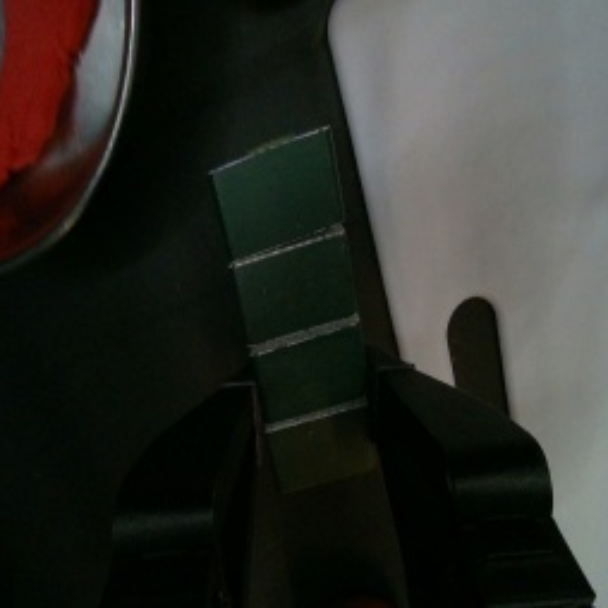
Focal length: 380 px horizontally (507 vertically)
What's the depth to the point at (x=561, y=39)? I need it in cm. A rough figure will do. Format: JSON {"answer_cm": 14}
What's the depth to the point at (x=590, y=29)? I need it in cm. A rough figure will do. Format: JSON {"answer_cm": 14}
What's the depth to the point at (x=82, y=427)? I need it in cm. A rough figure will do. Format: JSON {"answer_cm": 18}
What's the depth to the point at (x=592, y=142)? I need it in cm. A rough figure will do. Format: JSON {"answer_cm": 15}
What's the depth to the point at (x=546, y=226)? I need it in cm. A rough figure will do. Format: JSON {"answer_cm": 16}
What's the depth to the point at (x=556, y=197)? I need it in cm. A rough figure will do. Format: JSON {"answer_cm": 15}
